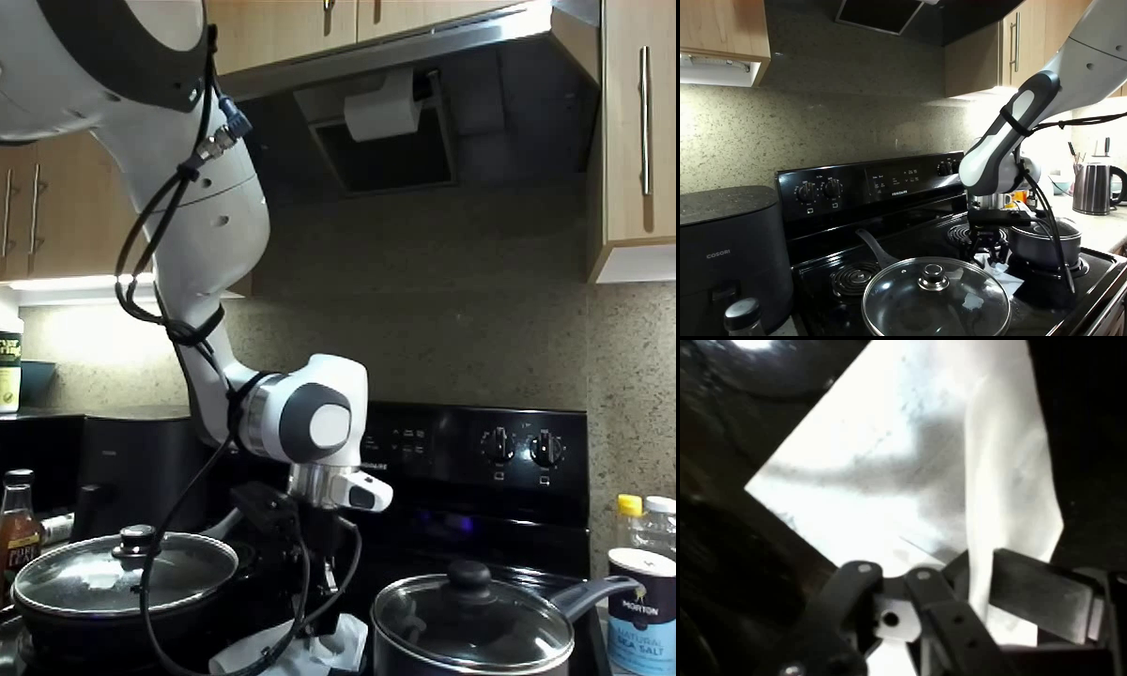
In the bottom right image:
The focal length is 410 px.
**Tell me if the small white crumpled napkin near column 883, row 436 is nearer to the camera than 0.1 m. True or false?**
false

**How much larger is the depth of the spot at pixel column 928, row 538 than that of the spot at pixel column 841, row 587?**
Subtracting the depth of the spot at pixel column 841, row 587 from that of the spot at pixel column 928, row 538 gives 0.059 m.

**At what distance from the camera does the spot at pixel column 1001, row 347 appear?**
From the viewpoint of this photo, the spot at pixel column 1001, row 347 is 0.150 m away.

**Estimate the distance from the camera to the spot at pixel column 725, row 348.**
Looking through the camera, the spot at pixel column 725, row 348 is about 0.151 m away.

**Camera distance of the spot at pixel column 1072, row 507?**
In camera coordinates, the spot at pixel column 1072, row 507 has a depth of 0.173 m.

